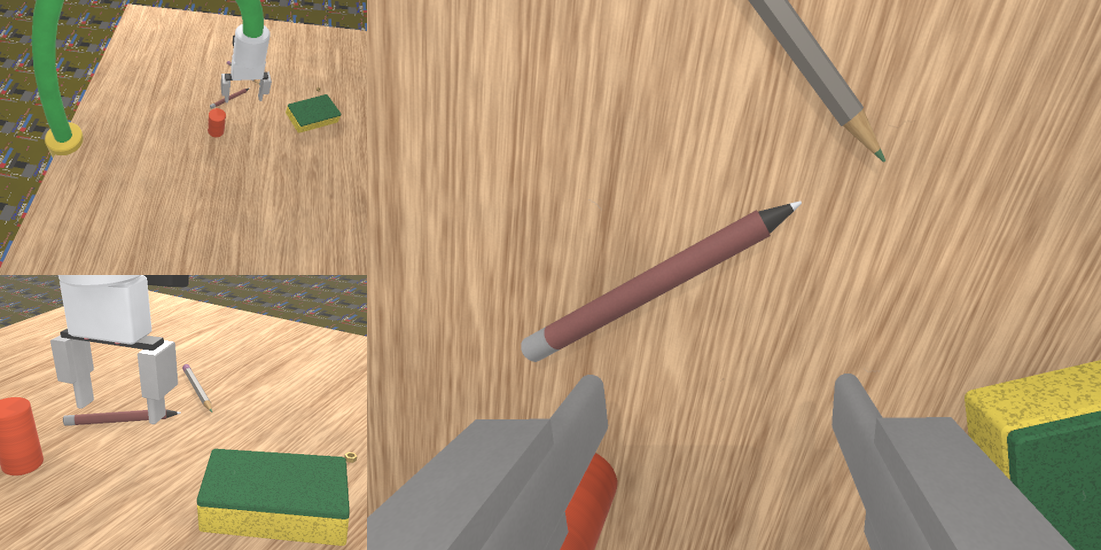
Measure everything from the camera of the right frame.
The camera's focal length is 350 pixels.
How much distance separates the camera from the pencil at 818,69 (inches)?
4.6 in from the camera.
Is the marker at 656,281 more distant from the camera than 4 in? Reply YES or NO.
YES.
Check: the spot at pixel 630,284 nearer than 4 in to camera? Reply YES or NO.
NO.
